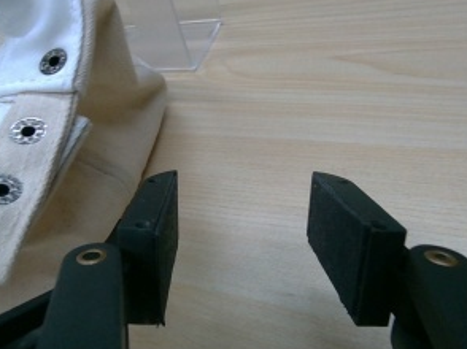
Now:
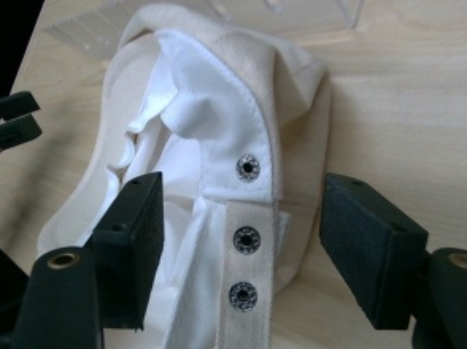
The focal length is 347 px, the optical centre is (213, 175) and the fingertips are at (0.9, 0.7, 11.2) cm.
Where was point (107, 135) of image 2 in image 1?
out of view
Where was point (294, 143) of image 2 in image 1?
[120, 123]
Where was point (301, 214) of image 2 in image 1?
[112, 187]
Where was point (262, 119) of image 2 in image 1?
[80, 8]
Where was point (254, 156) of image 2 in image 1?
[64, 48]
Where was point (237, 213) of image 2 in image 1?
[26, 104]
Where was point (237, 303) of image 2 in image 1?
out of view
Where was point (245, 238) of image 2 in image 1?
[27, 129]
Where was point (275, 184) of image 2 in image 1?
[80, 73]
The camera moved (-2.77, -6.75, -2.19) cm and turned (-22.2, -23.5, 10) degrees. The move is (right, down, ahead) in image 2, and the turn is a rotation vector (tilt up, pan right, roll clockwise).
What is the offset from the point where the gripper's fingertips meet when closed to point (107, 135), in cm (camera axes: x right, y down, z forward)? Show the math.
Same point in image 1: out of view, so can't triangulate
Depth ≈ 30.4 cm
Right of the camera = (x - centre x) × depth / focal length = (107 - 213) × 30.4 / 347 = -9.3 cm
Down from the camera = (y - centre y) × depth / focal length = (135 - 175) × 30.4 / 347 = -3.5 cm
Offset = (right, down, depth) - fingertips = (-9.3, -3.5, 30.4) - (0.9, 0.7, 11.2) = (-10.2, -4.2, 19.2) cm
Would closing now pinch that exact spot? no
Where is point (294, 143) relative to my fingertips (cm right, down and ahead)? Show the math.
Same point in image 1: (120, 123)
Lens distortion: small
Without the rotation = (120, 123) rotated by (22.2, 23.5, -10) degrees = (242, -21)
Disparity in y = -21 - 143 = -164 px
Pixels from centre = -21 - 175 = -196 px
Depth = (focal length × move down - pixels from centre × move ahead) / disparity = (347 × (-6.75) - (-196) × (-2.19)) / (-164) = (-2342.25 - 429.24) / (-164) = -2771.49 / (-164) = 16.9 cm
Right of the camera = (x - centre x) × depth / focal length = (294 - 213) × 16.9 / 347 = 3.9 cm
Down from the camera = (y - centre y) × depth / focal length = (143 - 175) × 16.9 / 347 = -1.6 cm
Offset = (right, down, depth) - fingertips = (3.9, -1.6, 16.9) - (0.9, 0.7, 11.2) = (3.0, -2.3, 5.7) cm
Would closing now pinch that exact spot? no
